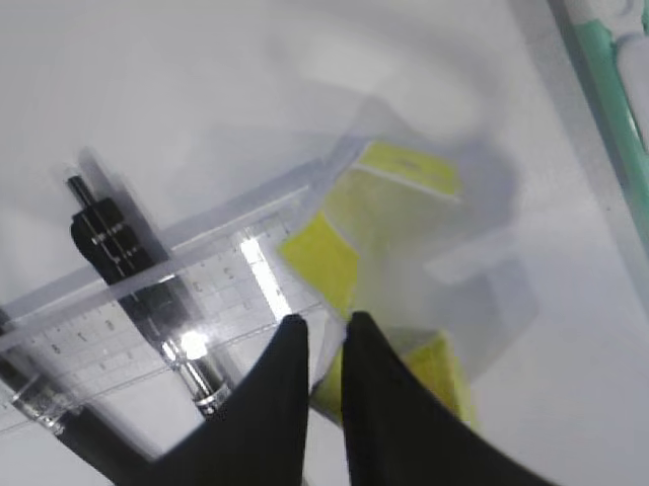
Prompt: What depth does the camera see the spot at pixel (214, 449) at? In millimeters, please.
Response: 67 millimeters.

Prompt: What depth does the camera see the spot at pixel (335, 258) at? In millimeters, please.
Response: 114 millimeters.

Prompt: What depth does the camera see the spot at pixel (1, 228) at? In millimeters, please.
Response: 150 millimeters.

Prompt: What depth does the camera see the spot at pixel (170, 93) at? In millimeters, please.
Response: 130 millimeters.

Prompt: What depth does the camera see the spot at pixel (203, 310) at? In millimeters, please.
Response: 150 millimeters.

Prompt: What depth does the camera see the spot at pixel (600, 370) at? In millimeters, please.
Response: 145 millimeters.

